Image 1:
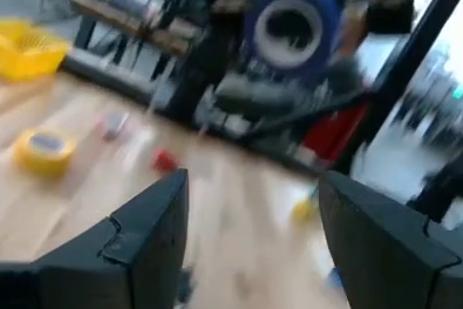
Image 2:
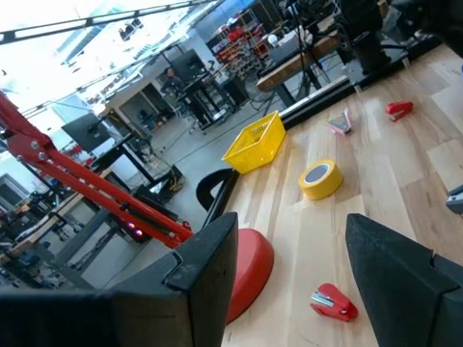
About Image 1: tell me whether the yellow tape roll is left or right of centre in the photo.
Left

